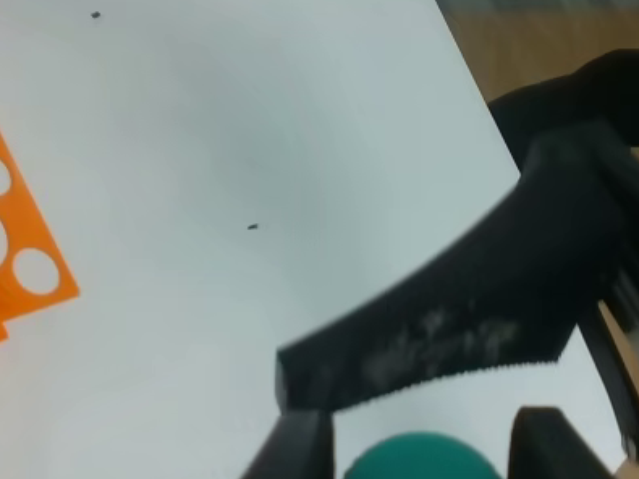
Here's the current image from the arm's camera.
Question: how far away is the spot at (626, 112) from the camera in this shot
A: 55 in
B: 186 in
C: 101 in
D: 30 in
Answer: A

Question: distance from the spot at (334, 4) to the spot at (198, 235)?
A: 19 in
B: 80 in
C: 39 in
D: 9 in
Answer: D

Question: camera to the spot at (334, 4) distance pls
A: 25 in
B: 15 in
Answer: A

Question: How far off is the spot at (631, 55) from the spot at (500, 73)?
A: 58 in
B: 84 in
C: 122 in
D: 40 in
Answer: D

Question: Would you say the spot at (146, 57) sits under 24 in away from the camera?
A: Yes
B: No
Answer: A

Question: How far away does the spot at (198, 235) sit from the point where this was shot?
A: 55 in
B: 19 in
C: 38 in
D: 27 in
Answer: B

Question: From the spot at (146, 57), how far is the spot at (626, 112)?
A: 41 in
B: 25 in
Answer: A

